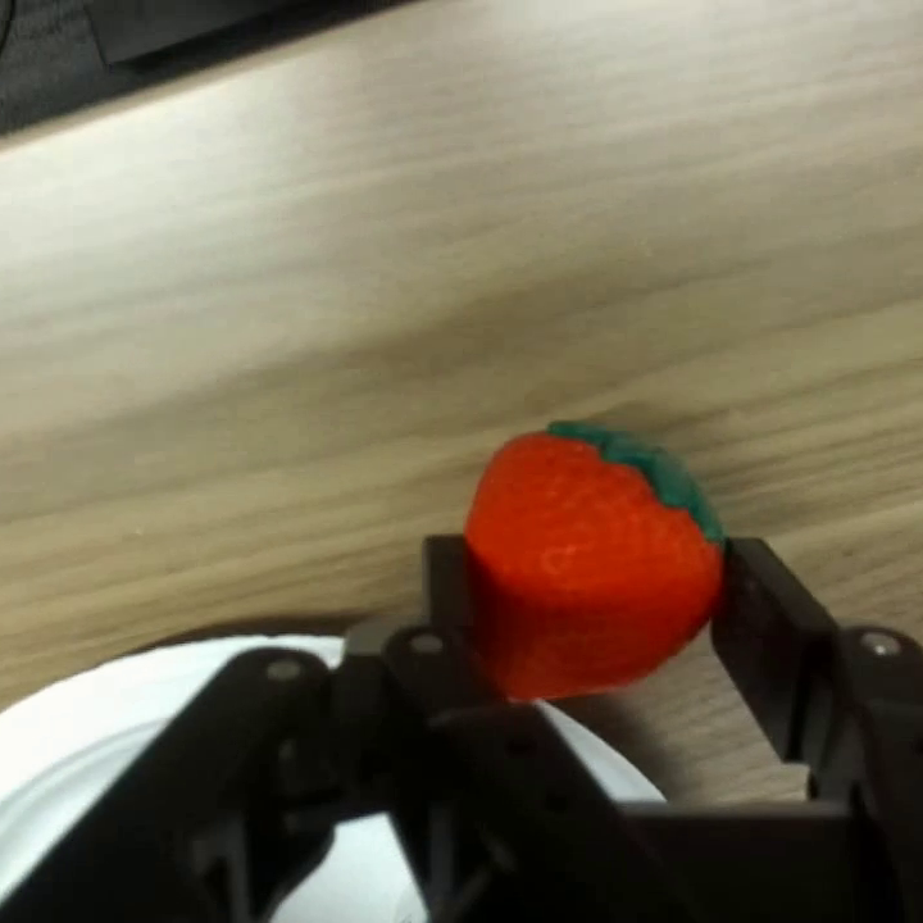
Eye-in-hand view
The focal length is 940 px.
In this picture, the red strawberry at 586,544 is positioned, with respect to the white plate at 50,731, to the right.
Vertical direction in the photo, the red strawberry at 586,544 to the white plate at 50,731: down.
